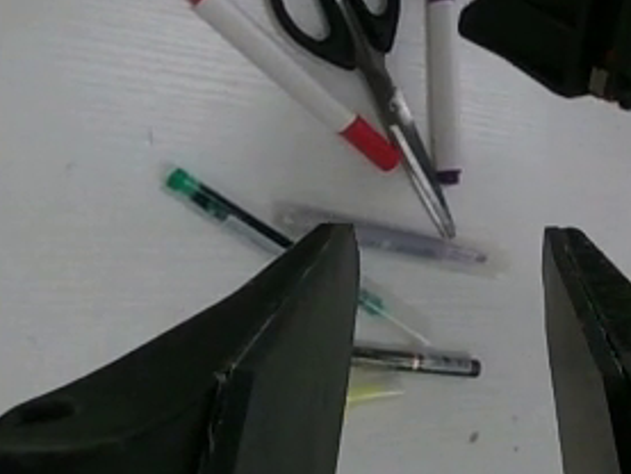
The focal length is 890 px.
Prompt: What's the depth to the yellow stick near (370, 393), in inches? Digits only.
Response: 16.6

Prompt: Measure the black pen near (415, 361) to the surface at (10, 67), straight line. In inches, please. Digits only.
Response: 8.5

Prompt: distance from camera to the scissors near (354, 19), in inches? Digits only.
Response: 16.6

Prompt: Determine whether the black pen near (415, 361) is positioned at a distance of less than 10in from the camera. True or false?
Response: False.

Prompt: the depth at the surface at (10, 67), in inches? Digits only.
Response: 14.8

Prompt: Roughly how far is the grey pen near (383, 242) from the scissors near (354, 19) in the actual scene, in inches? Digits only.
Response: 4.2

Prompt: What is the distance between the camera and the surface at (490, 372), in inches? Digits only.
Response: 17.6

